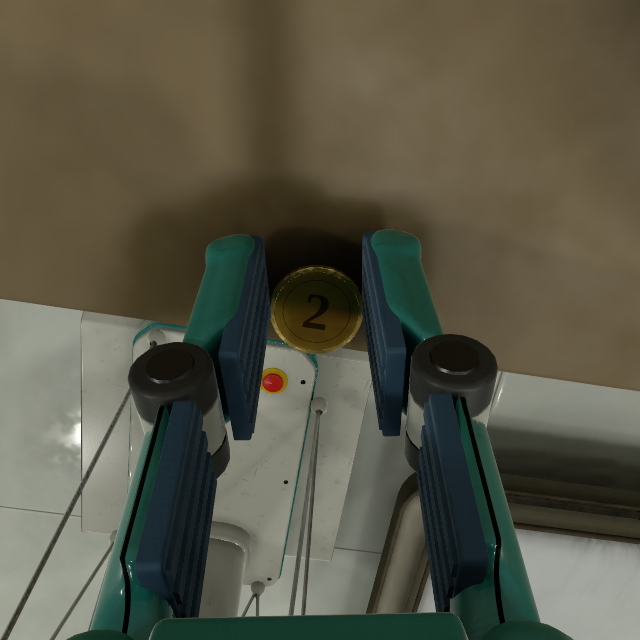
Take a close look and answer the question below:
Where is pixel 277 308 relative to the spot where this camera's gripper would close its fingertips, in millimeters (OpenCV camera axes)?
(-10, -1, 17)

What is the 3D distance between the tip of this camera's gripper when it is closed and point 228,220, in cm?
3.5

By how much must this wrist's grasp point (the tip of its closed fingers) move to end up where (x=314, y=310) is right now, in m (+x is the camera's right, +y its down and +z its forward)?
(0.000, 0.000, 0.017)

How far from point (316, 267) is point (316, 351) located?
0.024 m

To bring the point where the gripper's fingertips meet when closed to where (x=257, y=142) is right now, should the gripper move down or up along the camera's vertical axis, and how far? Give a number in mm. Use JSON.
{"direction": "up", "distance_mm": 41}

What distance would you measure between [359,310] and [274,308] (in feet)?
0.073

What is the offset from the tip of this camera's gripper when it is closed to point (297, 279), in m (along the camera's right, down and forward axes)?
(-0.005, -0.008, 0.013)

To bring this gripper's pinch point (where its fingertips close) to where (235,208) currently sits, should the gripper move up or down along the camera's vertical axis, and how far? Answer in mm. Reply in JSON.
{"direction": "up", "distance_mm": 26}

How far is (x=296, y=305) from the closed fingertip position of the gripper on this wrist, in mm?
17

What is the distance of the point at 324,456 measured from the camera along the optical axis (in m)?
1.088

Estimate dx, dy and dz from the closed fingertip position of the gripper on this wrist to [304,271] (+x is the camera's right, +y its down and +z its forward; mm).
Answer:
(-3, -10, 12)

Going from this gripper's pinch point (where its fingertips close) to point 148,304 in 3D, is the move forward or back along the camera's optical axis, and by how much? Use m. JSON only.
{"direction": "forward", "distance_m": 0.023}

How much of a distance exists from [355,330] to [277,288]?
24mm

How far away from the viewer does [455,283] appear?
0.515 feet

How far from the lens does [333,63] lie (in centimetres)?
13.5

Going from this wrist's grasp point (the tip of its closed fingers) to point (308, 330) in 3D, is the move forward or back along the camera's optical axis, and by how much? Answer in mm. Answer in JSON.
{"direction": "forward", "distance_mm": 19}

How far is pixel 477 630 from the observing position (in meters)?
0.074

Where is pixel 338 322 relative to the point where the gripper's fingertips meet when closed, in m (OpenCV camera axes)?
(0.006, 0.003, 0.018)

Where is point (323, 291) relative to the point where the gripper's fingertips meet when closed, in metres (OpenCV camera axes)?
(0.002, -0.005, 0.015)

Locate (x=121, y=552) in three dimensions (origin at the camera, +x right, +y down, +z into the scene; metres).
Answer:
(-0.026, 0.030, 0.076)
